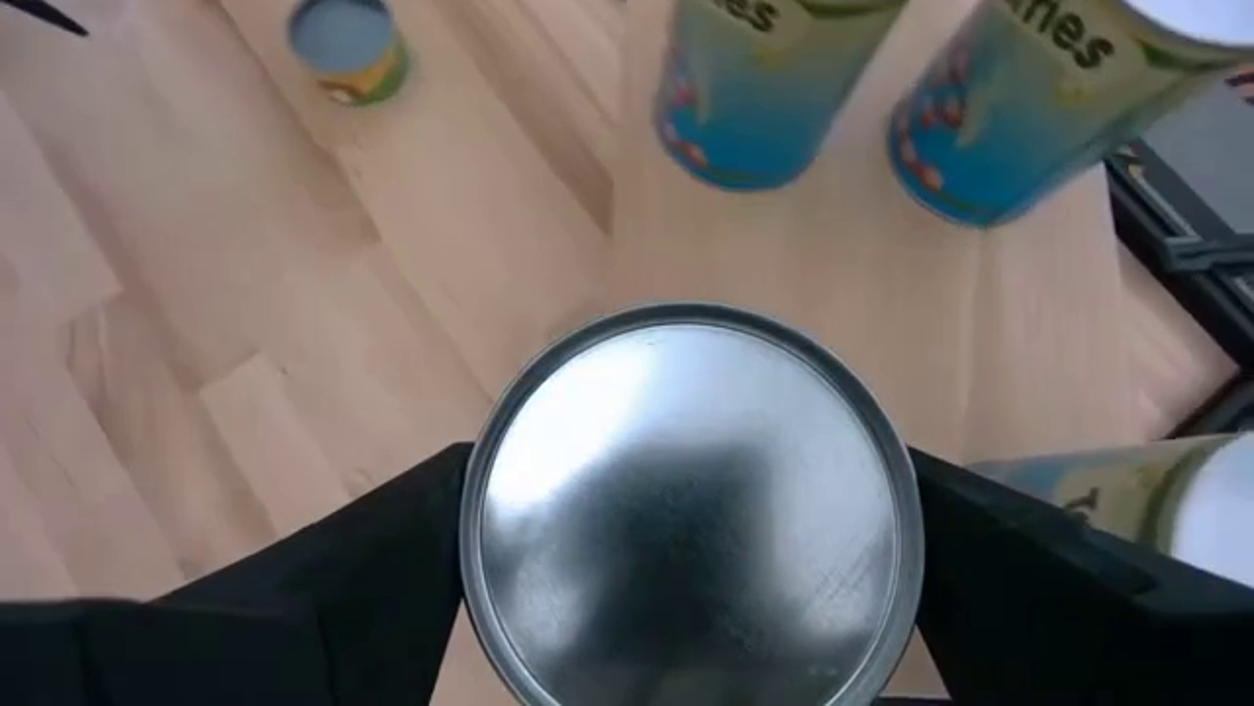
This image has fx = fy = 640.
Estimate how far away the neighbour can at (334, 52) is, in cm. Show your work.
Real size ≈ 6.4 cm
Opposite edges: (294, 52), (406, 52)
Apparent size = 406 - 294 = 112 px
Depth = focal length · real size / apparent size = 640 · 6.4 / 112 = 36.6 cm
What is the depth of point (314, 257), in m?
0.383
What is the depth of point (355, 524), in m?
0.074
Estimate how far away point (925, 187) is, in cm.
23.7
